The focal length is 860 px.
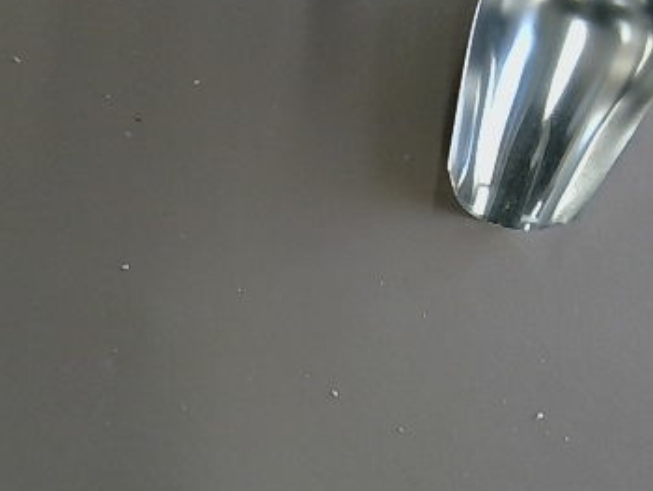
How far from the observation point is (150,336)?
1.360 ft

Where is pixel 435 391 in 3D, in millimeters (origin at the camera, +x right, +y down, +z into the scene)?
(54, 72, 424)

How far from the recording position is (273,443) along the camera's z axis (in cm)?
41.6

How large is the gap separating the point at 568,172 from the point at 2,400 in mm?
291

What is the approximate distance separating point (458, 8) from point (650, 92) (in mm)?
102

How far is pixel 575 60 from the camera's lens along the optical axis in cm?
41.6

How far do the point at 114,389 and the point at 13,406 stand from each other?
4.8 cm

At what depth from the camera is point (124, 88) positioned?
42.1cm

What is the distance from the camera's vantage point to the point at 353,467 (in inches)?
16.47

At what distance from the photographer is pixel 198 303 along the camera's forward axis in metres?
0.417

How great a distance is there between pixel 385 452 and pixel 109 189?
18.5cm

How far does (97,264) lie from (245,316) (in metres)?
0.075

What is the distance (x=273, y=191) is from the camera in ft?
1.389

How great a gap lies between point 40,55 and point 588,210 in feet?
0.920

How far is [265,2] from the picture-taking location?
0.429 m

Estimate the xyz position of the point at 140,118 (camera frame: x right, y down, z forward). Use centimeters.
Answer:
(-9.0, -6.1, 42.1)

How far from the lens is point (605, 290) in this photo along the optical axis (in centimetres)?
43.3

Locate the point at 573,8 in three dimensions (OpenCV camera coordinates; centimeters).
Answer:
(11.9, -11.4, 41.7)
